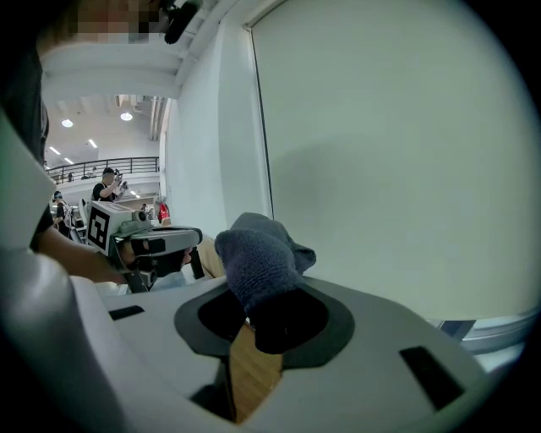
foreground pick, the point at [330, 169] vs the dark grey cloth @ [258, 253] - The dark grey cloth @ [258, 253].
the point at [330, 183] distance from viewpoint - 393 millimeters.
the point at [254, 110] or the point at [346, 295] farther away - The point at [254, 110].
the point at [324, 217] depth from viewpoint - 424 millimeters.
Distance (the point at [346, 295], the dark grey cloth @ [258, 253]) - 62 millimeters.
the point at [268, 104] z distance from camera - 510 millimeters.
